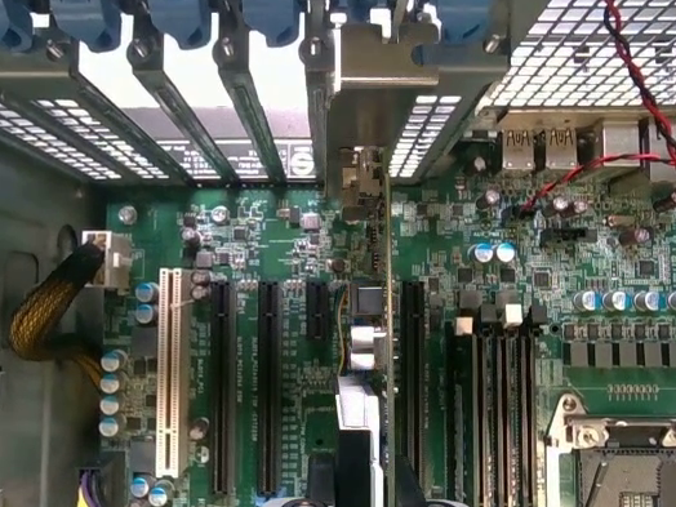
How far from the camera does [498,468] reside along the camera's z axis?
0.213 metres

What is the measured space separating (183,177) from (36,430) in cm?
11.4

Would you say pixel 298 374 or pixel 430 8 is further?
pixel 298 374

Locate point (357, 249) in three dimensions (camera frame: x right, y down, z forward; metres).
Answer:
(0.009, -0.002, 0.226)

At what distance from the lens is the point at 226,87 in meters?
0.129

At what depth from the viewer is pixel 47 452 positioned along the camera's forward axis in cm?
18.6

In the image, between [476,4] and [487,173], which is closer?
[476,4]

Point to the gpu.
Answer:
[361,334]

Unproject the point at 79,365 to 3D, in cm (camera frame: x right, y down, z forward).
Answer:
(-11.0, 4.8, 20.9)

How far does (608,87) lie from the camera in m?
0.179

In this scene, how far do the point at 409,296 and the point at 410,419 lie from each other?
53 millimetres

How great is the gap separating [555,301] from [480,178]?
0.206 feet

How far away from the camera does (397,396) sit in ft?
0.714

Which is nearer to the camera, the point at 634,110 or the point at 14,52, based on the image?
the point at 14,52

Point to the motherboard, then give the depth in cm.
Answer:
[280, 219], 22.7 cm

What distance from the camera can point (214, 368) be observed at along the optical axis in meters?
0.217

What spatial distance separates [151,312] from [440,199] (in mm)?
136

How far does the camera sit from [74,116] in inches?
5.68

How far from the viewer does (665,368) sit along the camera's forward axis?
0.723ft
